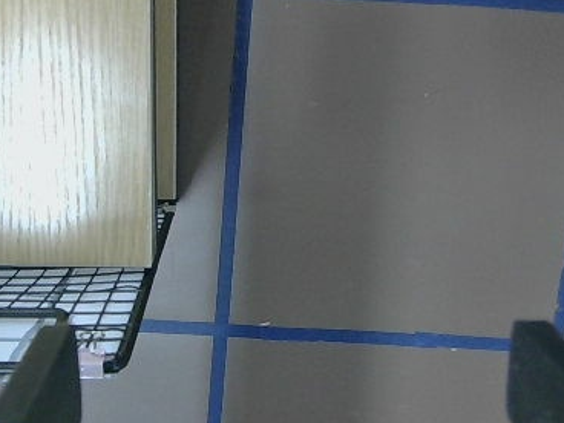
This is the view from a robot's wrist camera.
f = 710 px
Let me know the depth of point (465, 203). Reply in plain English.
=> Its depth is about 49.6 centimeters.
Distance of point (169, 232) from the lens? Reply in plain English.
=> Around 48.2 centimeters.
If I drew a straight line from point (169, 232) to point (431, 94), how long would it be? Reply in plain English.
=> Around 20.0 centimeters, point to point.
Find the depth of point (460, 373). Reply in plain English.
=> It's roughly 51.6 centimeters from the lens.
Give an estimate of the distance between point (543, 316) and point (465, 203). Reply in plain English.
=> Looks like 9.9 centimeters.
Can you tell how far point (543, 316) is from the camera? Reply in plain English.
=> The depth is 51.4 centimeters.
What distance separates point (466, 86) from the camera? Reply in plain English.
=> Roughly 48.2 centimeters.
Can you tell how far point (431, 94) is from the camera? Reply in plain English.
=> Estimated at 48.1 centimeters.
